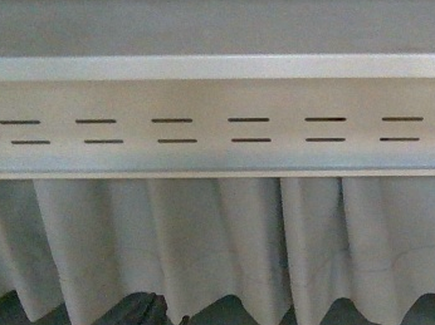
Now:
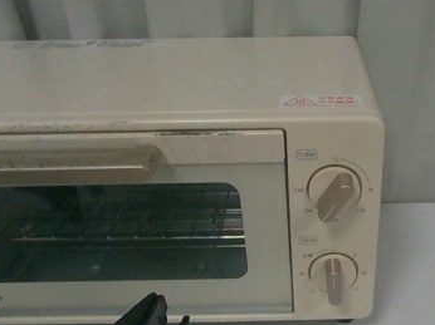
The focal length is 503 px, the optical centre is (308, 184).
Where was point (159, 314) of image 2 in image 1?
on the gripper
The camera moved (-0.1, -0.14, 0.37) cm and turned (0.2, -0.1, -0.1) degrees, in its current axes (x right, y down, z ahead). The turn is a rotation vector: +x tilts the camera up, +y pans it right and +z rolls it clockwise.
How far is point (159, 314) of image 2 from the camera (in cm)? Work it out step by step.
Match in image 1: it moves with the camera, so can't triangulate
Estimated depth ≈ 9.7 cm
